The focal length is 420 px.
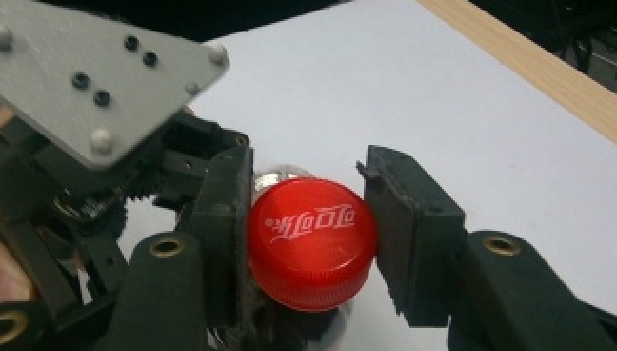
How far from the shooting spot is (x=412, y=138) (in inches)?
16.49

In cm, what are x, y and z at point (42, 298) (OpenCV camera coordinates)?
(-8.9, 4.1, 13.3)

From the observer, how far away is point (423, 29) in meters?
0.54

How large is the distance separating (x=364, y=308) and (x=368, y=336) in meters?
0.02

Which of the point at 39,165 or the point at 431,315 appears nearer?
the point at 431,315

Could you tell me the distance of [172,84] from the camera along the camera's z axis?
0.12 meters

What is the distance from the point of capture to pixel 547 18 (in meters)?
1.44

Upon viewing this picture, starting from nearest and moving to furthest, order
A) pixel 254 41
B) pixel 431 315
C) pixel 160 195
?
pixel 431 315 < pixel 160 195 < pixel 254 41

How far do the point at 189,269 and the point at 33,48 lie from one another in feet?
0.27

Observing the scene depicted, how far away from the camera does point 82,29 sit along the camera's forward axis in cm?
11.1

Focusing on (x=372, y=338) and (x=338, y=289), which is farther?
(x=372, y=338)

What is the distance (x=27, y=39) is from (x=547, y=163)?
42.5 centimetres

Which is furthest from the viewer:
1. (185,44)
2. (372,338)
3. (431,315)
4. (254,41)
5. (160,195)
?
(254,41)

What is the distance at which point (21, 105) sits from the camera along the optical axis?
9.6 centimetres

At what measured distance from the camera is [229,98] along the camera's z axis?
0.44 metres

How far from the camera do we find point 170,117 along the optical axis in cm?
11.8

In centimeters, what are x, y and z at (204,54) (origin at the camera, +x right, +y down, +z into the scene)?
(-3.4, -4.0, 13.2)

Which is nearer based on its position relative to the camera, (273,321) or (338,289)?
(338,289)

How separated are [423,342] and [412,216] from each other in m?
0.25

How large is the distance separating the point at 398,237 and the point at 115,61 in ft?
0.30

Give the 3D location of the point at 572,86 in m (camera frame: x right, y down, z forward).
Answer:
(0.307, -0.105, 0.507)

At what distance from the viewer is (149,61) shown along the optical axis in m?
0.12

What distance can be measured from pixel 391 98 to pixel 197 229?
0.41m
